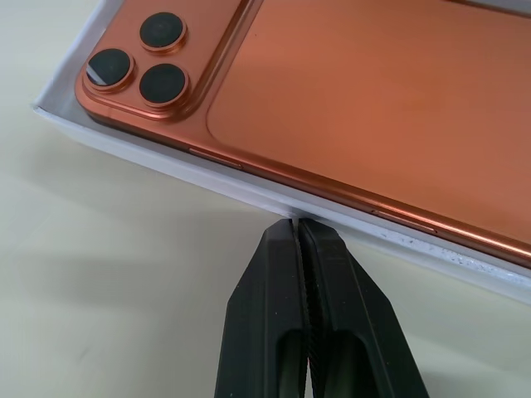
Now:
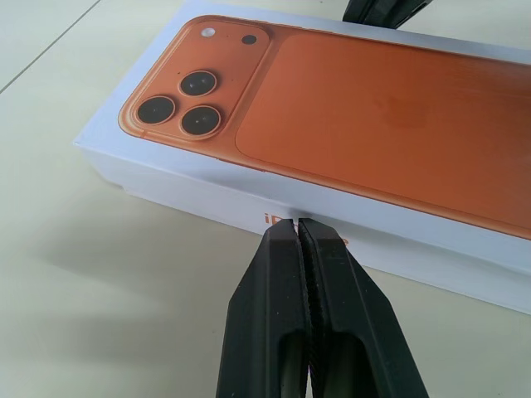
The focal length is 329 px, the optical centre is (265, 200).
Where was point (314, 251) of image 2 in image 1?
on the gripper
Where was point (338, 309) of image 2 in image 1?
on the gripper
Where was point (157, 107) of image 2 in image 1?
moved
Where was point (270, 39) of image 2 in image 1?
out of view
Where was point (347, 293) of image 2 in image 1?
on the gripper
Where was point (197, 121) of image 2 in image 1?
moved
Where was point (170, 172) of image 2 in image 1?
moved
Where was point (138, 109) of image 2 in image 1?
moved
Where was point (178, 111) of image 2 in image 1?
moved
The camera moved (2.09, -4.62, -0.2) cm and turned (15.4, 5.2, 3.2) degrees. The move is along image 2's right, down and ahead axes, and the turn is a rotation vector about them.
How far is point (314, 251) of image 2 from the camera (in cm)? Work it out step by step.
Match in image 1: it moves with the camera, so can't triangulate
Depth ~ 7.5 cm
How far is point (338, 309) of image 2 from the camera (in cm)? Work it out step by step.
Match in image 1: it moves with the camera, so can't triangulate
Depth ~ 6.0 cm
